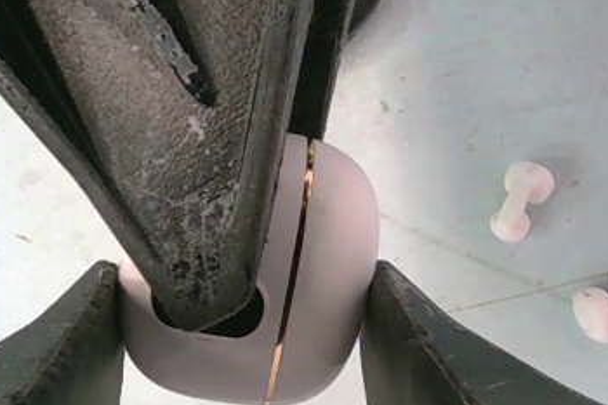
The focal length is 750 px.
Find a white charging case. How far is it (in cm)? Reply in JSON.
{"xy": [264, 369], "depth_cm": 13.0}
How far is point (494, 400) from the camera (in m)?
0.079
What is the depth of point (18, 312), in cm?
28.5
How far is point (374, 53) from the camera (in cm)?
26.3
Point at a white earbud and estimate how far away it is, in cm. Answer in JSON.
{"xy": [607, 327], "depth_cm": 24.5}
